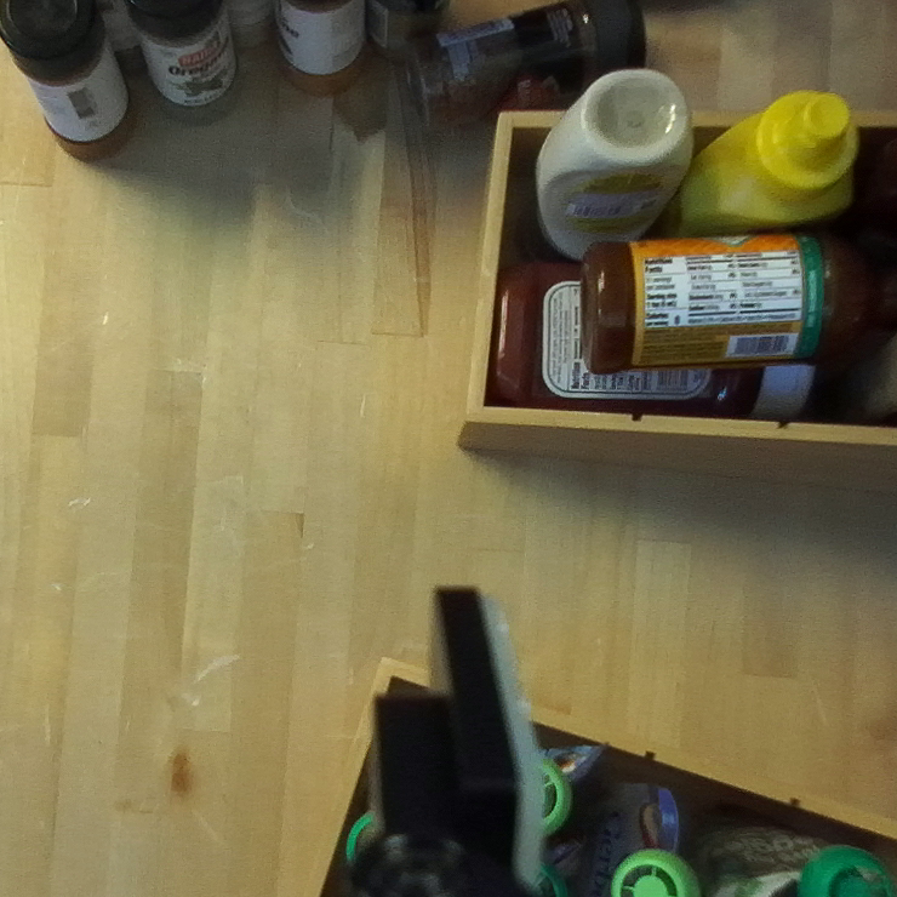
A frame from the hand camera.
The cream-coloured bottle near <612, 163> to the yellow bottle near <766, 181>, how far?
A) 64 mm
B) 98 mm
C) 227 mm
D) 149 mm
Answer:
A) 64 mm
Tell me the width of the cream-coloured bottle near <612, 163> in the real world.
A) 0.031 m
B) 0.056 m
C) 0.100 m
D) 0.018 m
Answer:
B) 0.056 m
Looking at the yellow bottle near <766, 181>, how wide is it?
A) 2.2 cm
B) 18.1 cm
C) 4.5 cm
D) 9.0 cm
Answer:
C) 4.5 cm
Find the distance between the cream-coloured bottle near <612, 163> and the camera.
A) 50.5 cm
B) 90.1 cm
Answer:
A) 50.5 cm
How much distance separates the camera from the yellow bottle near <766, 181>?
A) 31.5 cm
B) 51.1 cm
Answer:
B) 51.1 cm
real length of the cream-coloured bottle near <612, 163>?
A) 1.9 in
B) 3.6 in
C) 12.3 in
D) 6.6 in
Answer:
B) 3.6 in
